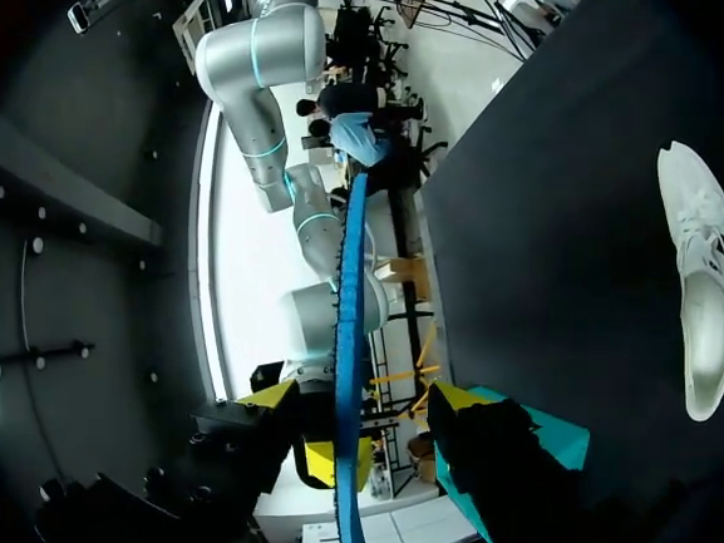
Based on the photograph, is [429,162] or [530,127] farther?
[429,162]

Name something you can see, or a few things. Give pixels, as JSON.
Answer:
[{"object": "insole", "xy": [346, 290]}]

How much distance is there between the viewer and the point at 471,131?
56.4 cm

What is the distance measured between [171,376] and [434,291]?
3.162m

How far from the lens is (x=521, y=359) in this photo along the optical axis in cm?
48.6

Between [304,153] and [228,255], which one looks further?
[304,153]

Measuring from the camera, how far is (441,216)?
2.682 feet

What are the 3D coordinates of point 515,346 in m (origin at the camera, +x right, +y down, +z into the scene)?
(0.345, 0.166, 0.508)

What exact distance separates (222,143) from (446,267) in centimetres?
390.3

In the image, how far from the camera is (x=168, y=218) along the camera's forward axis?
2.598 m

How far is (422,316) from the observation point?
3.158 m

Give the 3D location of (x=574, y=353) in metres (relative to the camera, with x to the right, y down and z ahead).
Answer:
(0.371, 0.138, 0.337)

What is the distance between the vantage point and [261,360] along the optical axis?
2.946 metres

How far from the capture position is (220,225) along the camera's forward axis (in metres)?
3.103

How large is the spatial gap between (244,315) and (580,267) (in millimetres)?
3268

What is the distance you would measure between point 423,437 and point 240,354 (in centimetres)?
264.2

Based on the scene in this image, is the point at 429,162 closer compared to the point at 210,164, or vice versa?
the point at 429,162

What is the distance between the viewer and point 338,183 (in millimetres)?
3359
